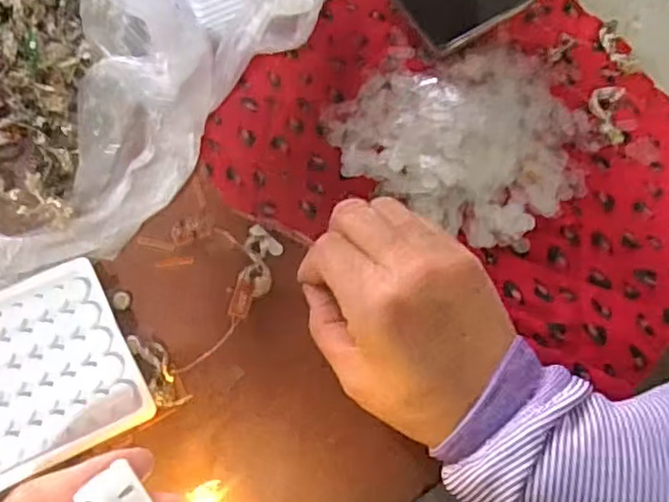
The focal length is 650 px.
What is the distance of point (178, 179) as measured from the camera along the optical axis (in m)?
0.365

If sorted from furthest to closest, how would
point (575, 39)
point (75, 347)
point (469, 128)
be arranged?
point (575, 39)
point (469, 128)
point (75, 347)

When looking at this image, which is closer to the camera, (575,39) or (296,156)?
(296,156)

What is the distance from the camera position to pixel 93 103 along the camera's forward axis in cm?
37.5

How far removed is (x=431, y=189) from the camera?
395 mm

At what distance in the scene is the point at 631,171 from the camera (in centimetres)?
42.9

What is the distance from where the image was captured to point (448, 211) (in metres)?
0.394

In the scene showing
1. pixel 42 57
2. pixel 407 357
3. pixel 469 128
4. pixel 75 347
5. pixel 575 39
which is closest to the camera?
pixel 407 357

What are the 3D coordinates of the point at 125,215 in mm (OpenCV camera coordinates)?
(-118, -20, 356)

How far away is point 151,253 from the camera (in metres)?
0.365

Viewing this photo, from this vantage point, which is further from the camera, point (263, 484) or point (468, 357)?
point (263, 484)

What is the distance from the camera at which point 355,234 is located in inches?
12.65

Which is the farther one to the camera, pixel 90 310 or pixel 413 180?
pixel 413 180

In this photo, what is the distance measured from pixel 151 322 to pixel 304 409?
0.096m

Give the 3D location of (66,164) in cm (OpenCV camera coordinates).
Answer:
(-16.0, -5.2, 37.5)

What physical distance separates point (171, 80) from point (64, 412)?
183mm

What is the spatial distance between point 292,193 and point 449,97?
0.395ft

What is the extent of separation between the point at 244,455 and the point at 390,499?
0.076 metres

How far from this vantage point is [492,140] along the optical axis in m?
0.418

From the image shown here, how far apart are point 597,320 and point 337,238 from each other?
0.159 meters

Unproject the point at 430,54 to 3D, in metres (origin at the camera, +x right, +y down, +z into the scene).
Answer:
(0.061, -0.129, 0.444)

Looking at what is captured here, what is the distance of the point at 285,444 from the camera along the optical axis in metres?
0.334

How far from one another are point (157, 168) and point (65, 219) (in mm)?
61
